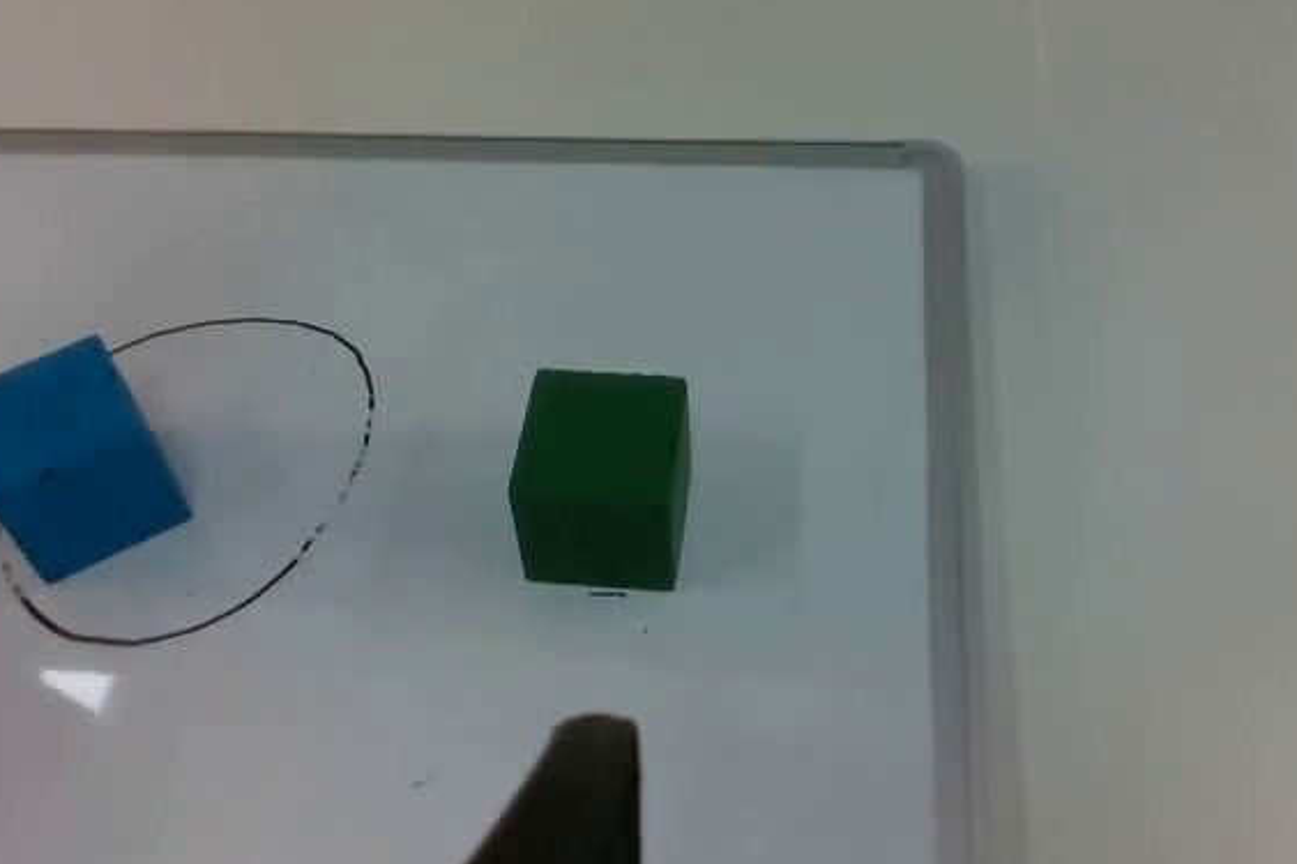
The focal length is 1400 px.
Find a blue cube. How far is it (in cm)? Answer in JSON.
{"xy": [67, 457], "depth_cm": 43.0}
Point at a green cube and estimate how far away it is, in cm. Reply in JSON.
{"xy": [604, 480], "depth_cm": 41.2}
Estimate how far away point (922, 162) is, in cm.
57.4
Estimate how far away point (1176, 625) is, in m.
0.431
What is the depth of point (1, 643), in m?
0.447
